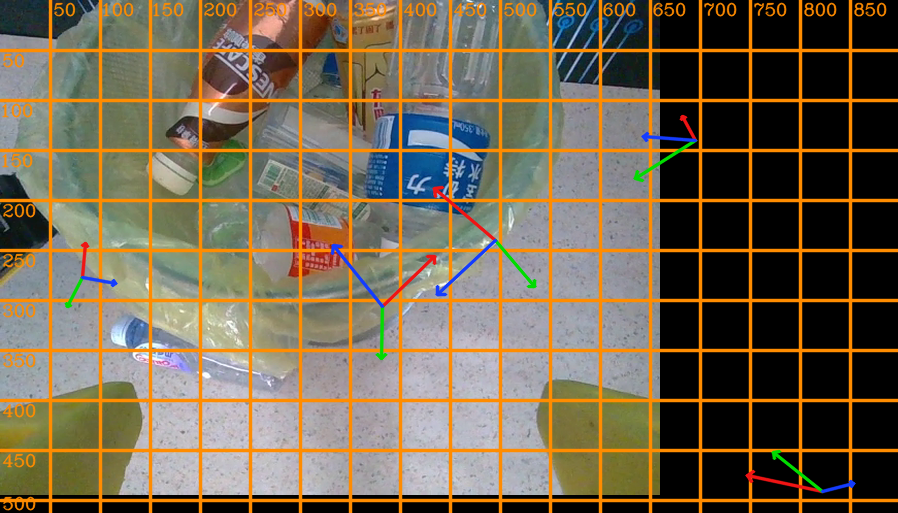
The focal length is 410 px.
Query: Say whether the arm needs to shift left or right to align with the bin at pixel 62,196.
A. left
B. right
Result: A. left
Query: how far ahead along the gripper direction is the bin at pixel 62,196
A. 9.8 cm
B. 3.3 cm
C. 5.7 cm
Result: A. 9.8 cm
